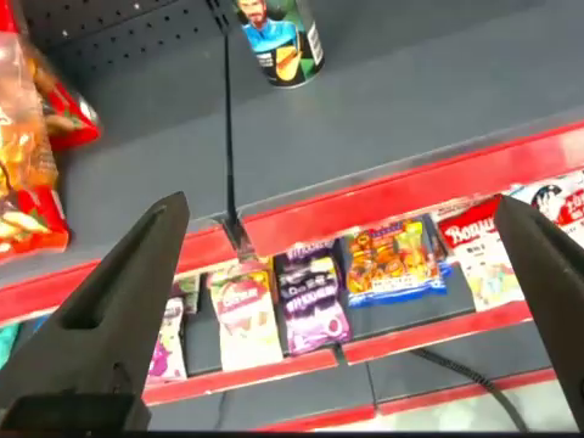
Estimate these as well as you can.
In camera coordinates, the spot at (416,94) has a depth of 13.6 inches.
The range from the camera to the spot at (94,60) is 21.2 inches.
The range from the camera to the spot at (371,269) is 26.4 inches.
